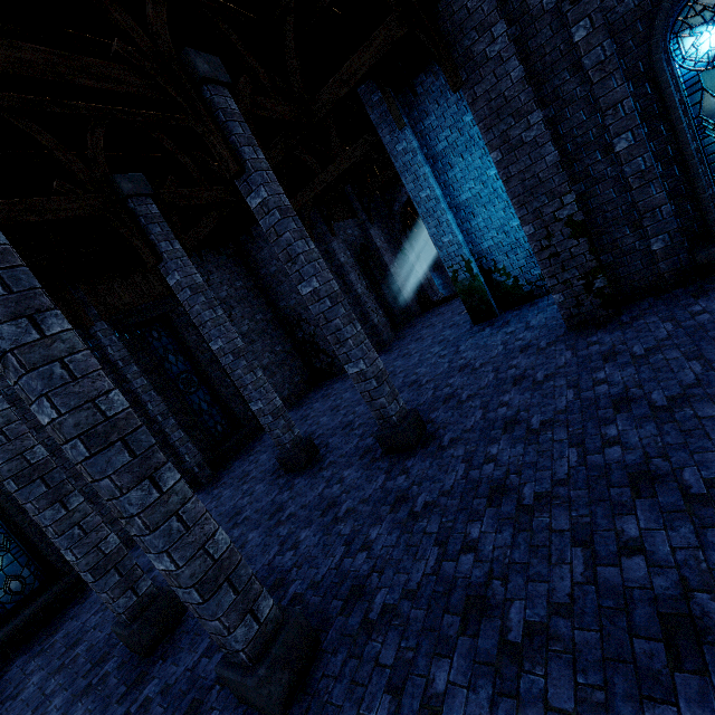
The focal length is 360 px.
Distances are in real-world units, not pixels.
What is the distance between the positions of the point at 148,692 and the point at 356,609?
304 cm

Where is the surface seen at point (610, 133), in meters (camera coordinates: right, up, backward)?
(4.49, 3.98, -6.35)

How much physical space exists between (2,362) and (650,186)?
935 cm

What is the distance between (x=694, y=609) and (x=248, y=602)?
361cm

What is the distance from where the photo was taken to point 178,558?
3139mm

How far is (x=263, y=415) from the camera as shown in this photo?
822cm

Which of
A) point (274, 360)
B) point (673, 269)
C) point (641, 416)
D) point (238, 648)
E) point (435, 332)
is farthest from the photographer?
point (274, 360)

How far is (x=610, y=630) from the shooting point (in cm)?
265

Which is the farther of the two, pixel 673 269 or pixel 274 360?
pixel 274 360

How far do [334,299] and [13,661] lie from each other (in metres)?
9.65

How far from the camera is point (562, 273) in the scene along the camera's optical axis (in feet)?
23.7

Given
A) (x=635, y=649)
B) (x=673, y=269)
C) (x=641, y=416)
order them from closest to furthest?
1. (x=635, y=649)
2. (x=641, y=416)
3. (x=673, y=269)

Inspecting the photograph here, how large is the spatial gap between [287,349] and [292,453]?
26.7 feet

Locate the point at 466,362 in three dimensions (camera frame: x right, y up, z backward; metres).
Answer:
(2.79, -0.13, -9.15)

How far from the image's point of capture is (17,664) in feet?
23.0

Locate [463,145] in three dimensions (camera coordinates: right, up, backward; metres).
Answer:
(2.97, 5.95, -10.05)

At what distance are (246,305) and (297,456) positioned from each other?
8.52 meters

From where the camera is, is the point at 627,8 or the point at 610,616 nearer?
the point at 610,616

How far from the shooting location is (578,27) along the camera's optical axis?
598 centimetres

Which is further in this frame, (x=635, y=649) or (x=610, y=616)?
(x=610, y=616)

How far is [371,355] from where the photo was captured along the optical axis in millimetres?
6457

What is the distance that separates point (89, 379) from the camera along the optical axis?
306cm

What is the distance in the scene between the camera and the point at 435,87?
9.77 m
